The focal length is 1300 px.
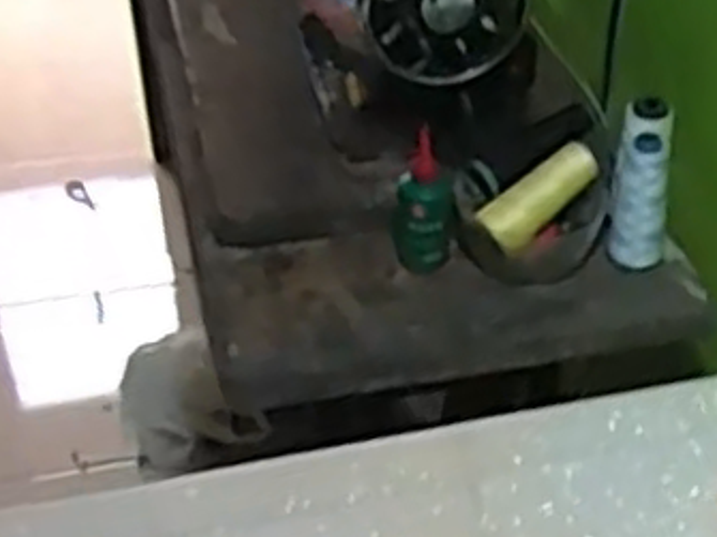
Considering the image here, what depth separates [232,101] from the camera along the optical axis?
3.999 feet

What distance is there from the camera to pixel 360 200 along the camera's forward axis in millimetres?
1119

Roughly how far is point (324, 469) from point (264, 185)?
349 millimetres

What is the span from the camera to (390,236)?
106.7cm

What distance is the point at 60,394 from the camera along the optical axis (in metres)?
2.15

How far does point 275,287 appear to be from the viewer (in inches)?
40.62

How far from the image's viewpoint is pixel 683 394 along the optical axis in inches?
35.49

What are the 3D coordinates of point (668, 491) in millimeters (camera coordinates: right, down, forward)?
(205, 148, 841)

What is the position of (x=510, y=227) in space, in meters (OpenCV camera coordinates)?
(0.119, -0.032, 1.020)

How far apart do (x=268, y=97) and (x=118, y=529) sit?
20.04 inches

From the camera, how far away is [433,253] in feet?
3.44

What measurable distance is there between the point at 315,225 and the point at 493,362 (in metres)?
0.20

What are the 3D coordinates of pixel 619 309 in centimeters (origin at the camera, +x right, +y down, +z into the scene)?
(20.7, 3.2, 102.2)

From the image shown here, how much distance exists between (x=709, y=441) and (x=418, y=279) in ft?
0.93

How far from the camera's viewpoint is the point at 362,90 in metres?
1.18

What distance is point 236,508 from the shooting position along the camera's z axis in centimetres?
84.2

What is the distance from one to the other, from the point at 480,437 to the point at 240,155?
15.70 inches

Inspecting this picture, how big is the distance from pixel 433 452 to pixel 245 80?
50.5 cm
